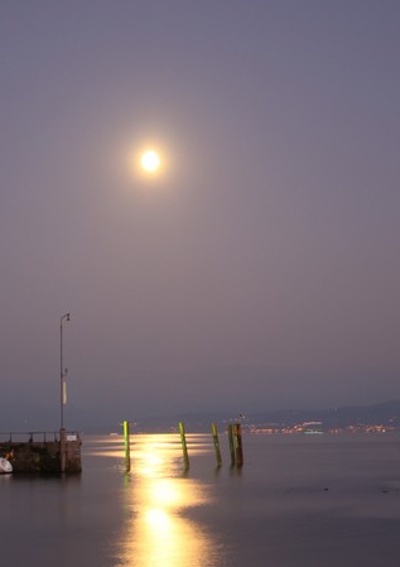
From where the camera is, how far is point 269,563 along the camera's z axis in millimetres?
25293

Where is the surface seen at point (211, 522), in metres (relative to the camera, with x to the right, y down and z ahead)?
(0.48, 9.48, 37.11)

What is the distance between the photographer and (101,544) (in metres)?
29.5

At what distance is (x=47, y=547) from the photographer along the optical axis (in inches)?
1130

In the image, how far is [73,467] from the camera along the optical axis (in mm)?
64200

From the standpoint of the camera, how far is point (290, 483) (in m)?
63.0

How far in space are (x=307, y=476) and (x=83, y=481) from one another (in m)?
18.0

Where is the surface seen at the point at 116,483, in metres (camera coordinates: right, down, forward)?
(-5.65, 13.60, 63.49)

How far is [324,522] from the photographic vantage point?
37.3m

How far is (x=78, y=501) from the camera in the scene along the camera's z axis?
46.0 m

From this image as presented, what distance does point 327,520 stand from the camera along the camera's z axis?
37.9m

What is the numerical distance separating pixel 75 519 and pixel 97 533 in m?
5.02

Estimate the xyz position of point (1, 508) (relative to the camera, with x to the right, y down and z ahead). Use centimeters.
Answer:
(-883, 1000, 4098)

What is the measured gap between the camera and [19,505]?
42450 mm
